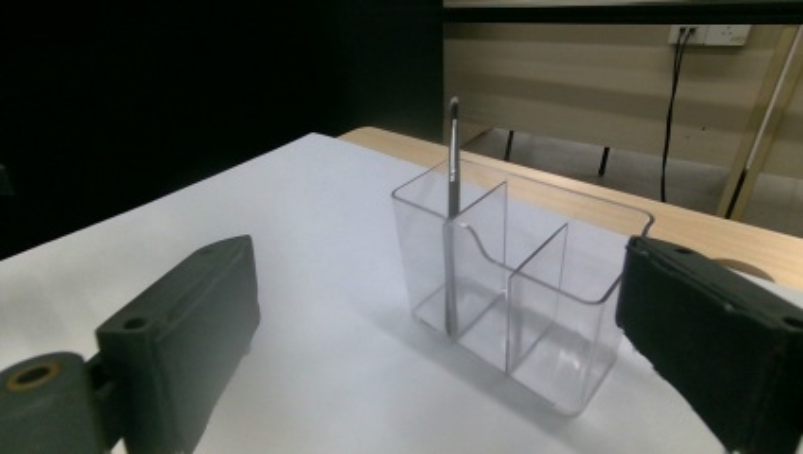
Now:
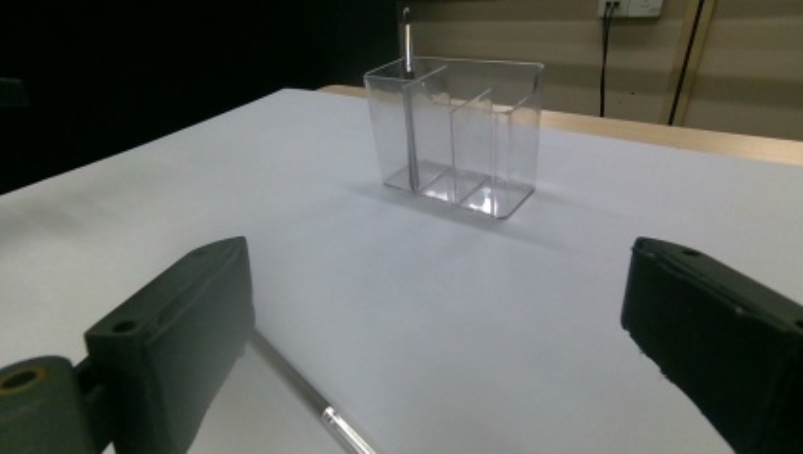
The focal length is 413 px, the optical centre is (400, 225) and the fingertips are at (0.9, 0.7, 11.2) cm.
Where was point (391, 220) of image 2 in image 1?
[418, 387]
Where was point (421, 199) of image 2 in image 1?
[459, 351]
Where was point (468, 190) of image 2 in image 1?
[524, 346]
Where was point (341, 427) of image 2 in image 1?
out of view
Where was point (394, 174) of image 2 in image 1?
[426, 298]
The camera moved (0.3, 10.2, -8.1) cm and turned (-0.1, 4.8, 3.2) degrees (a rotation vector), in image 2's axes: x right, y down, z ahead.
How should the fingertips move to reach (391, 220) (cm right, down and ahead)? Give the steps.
Match in image 1: (418, 387)
Lens distortion: small
With the camera's turn undone = (418, 387) rotated by (0.1, -4.8, -3.2) degrees = (392, 386)
Parallax in y = 386 - 220 = 166 px
Pixels from centre = 386 - 225 = 161 px
Depth = (focal length × move down - pixels from centre × move ahead) / parallax = (413 × 10.2 - 161 × (-8.1)) / 166 = (4212.6 - (-1304.1)) / 166 = 5516.7 / 166 = 33.2 cm
Right of the camera = (x - centre x) × depth / focal length = (391 - 400) × 33.2 / 413 = -0.7 cm
Down from the camera = (y - centre y) × depth / focal length = (220 - 225) × 33.2 / 413 = -0.4 cm
Offset = (right, down, depth) - fingertips = (-0.7, -0.4, 33.2) - (0.9, 0.7, 11.2) = (-1.6, -1.1, 22.0) cm
Between the fingers? no
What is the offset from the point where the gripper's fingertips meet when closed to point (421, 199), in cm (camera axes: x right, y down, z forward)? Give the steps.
Match in image 1: (459, 351)
Lens distortion: small
With the camera's turn undone = (459, 351) rotated by (0.1, -4.8, -3.2) degrees = (431, 347)
Parallax in y = 347 - 199 = 148 px
Pixels from centre = 347 - 225 = 122 px
Depth = (focal length × move down - pixels from centre × move ahead) / parallax = (413 × 10.2 - 122 × (-8.1)) / 148 = (4212.6 - (-988.2)) / 148 = 5200.8 / 148 = 35.1 cm
Right of the camera = (x - centre x) × depth / focal length = (421 - 400) × 35.1 / 413 = 1.8 cm
Down from the camera = (y - centre y) × depth / focal length = (199 - 225) × 35.1 / 413 = -2.2 cm
Offset = (right, down, depth) - fingertips = (1.8, -2.2, 35.1) - (0.9, 0.7, 11.2) = (0.9, -2.9, 23.9) cm
Between the fingers? no
